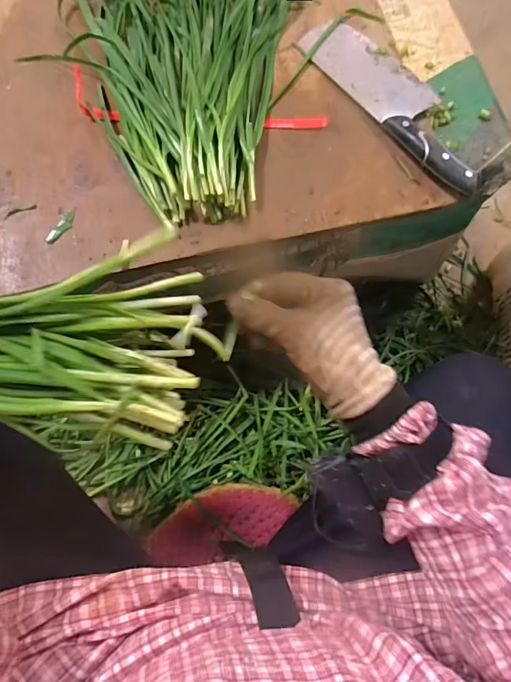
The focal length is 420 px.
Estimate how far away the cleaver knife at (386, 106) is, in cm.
46.8
